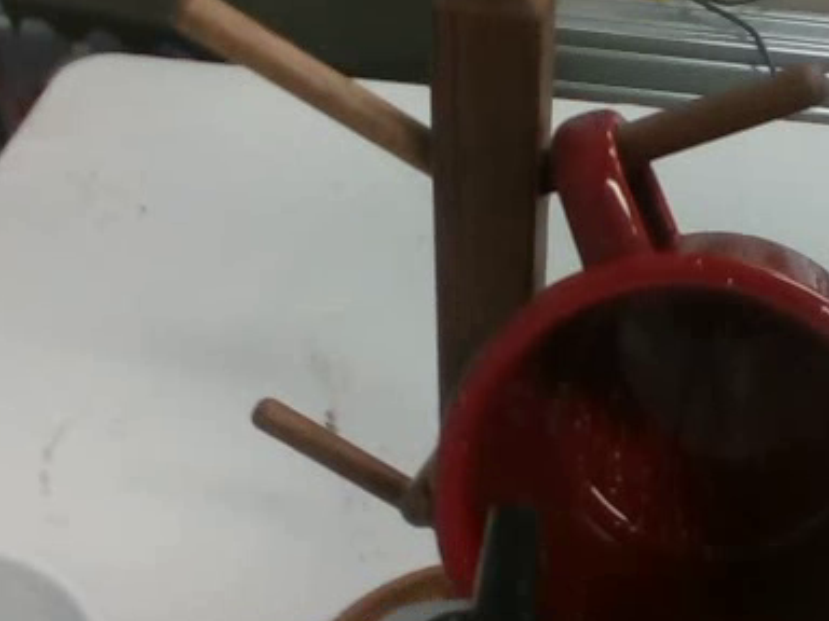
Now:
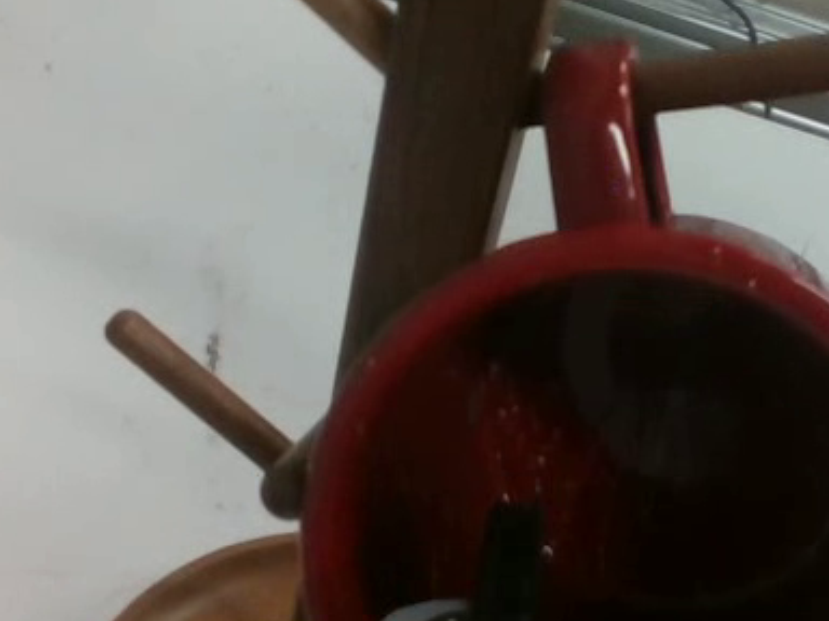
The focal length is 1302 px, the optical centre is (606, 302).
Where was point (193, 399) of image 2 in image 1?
[331, 459]
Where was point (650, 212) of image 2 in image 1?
[655, 240]
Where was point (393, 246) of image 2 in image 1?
[464, 305]
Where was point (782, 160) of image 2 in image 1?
[804, 154]
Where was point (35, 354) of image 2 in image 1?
[184, 457]
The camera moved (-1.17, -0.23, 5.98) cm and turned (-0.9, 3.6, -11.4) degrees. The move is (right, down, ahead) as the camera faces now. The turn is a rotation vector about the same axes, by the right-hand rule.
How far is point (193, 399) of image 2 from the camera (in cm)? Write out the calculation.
Match in image 1: (331, 459)
Lens distortion: small
Without the rotation = (331, 459) rotated by (0.9, -3.6, 11.4) degrees = (221, 374)
Parallax in x = 221 - 193 = 28 px
Pixels from centre = 221 - 606 = -385 px
Depth = (focal length * move right - pixels from centre * move ahead) / parallax = (1302 * (-1.17) - (-385) * 5.98) / 28 = (-1523.34 - (-2302.3)) / 28 = 778.96 / 28 = 27.8 cm
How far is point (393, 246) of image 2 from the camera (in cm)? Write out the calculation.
Match in image 1: (464, 305)
Lens distortion: small
Without the rotation = (464, 305) rotated by (0.9, -3.6, 11.4) degrees = (385, 248)
Parallax in x = 385 - 393 = -8 px, too small to triangulate
Depth: about 23.0 cm
